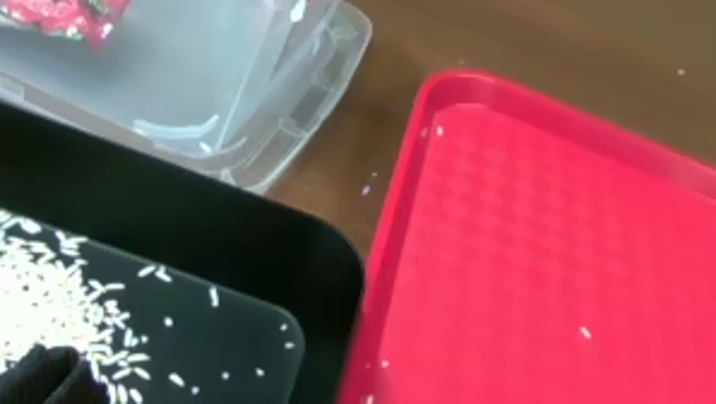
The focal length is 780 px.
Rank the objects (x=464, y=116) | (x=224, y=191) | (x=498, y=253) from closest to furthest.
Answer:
(x=224, y=191) < (x=498, y=253) < (x=464, y=116)

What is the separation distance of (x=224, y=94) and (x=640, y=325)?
214mm

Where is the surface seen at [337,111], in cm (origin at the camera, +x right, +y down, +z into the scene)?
(-0.9, -4.7, 40.6)

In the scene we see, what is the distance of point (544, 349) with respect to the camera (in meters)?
0.331

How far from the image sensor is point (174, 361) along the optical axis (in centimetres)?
27.7

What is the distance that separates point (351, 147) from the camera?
38.8cm

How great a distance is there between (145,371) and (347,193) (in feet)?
0.413

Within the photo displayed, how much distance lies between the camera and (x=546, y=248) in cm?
37.6

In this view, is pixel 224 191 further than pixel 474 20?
No

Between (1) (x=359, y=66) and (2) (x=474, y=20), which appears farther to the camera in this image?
(2) (x=474, y=20)

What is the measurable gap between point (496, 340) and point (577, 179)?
13.9cm

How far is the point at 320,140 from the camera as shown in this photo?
386 millimetres

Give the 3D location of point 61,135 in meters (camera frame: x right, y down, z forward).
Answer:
(-0.099, -0.023, 0.281)

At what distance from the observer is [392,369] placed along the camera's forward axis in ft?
0.989

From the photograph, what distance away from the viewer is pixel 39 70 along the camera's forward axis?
34.1 centimetres

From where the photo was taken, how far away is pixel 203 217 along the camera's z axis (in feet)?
0.953

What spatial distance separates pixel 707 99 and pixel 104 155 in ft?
1.493

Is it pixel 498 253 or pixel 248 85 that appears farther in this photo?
pixel 498 253

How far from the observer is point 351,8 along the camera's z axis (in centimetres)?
47.6

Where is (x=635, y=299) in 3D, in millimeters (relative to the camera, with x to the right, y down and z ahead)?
(135, 48, 370)

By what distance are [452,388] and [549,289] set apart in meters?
0.079

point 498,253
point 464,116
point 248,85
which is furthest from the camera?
point 464,116

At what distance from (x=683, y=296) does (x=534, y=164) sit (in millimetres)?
104
